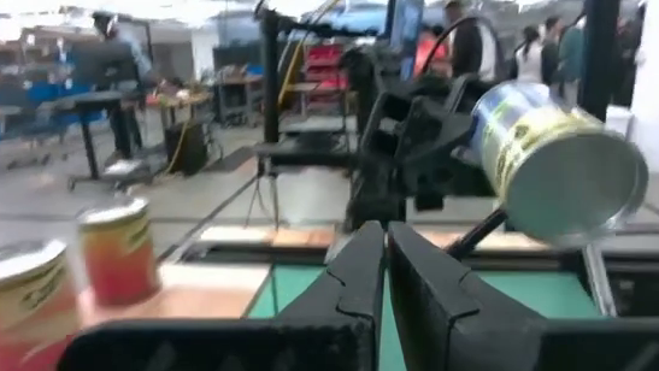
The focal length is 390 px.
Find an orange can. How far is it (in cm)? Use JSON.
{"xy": [113, 224], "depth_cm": 37.2}
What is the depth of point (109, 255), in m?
0.378
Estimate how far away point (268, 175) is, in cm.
124.9
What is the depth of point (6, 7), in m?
4.560
